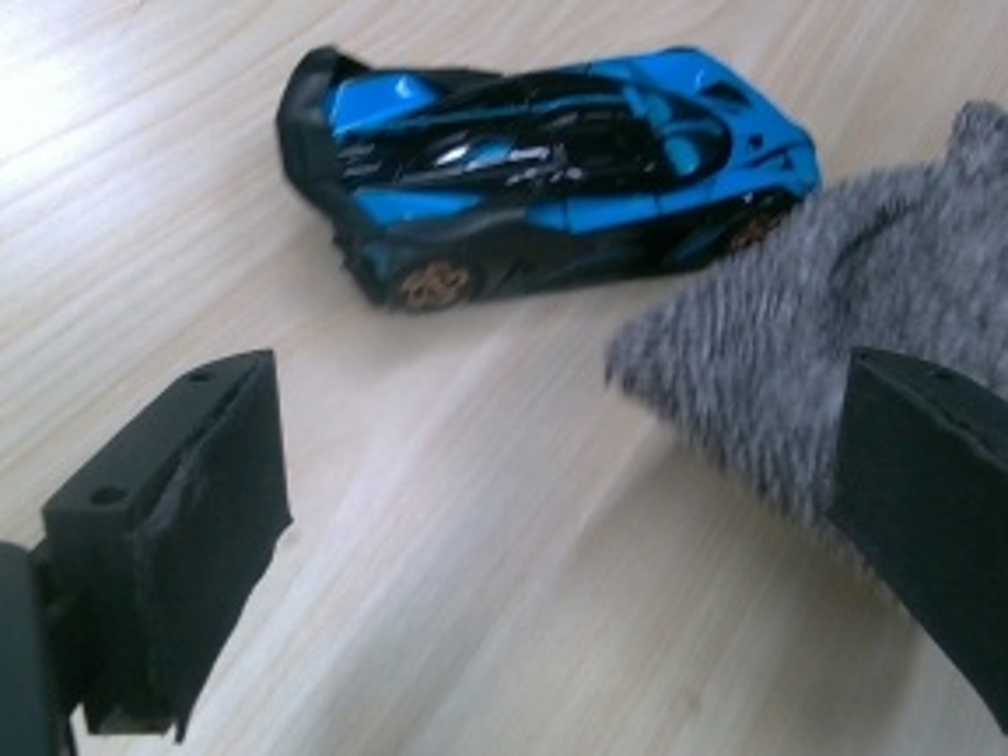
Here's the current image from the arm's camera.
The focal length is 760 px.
Q1. how wide the car at pixel (x=621, y=166) is?
A. 6 cm B. 23 cm C. 48 cm D. 12 cm
A1. A

Q2. Find the depth of the car at pixel (x=621, y=166).
A. 12 cm B. 8 cm C. 29 cm D. 19 cm
A2. D

Q3. how far away is the grey knitted cloth at pixel (x=943, y=264) from the camera in this shot
A. 23 cm B. 69 cm C. 13 cm D. 40 cm
A3. C

Q4. what's the real distance the car at pixel (x=621, y=166) to the grey knitted cloth at pixel (x=943, y=264)
A. 8 cm B. 4 cm
A4. A

